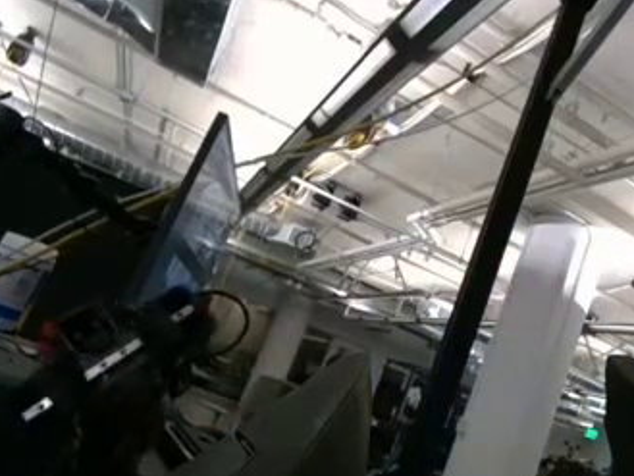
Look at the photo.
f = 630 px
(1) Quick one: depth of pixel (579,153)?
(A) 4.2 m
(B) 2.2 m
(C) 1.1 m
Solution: B
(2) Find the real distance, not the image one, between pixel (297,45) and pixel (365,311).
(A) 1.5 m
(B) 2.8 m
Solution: A
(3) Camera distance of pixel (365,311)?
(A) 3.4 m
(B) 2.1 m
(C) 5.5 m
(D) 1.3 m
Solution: A
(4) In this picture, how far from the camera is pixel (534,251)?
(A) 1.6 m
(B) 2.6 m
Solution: B
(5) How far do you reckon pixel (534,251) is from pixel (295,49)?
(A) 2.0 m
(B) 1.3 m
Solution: B
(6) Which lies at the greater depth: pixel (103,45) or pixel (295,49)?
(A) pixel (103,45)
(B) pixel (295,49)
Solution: A
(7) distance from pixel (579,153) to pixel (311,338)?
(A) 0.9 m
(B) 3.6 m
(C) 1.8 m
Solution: C
